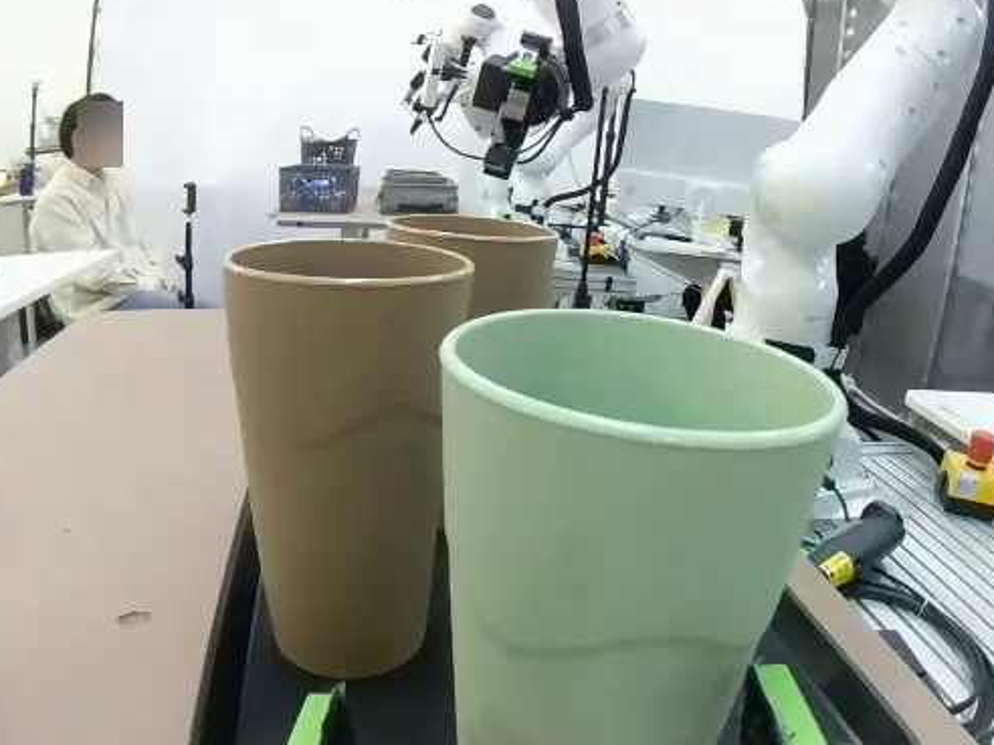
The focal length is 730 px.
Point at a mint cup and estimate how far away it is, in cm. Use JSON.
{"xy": [625, 620], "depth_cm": 13.5}
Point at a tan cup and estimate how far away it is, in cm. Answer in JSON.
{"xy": [348, 471], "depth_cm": 23.0}
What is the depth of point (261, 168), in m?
2.877
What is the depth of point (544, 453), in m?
0.125
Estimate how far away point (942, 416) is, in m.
0.952
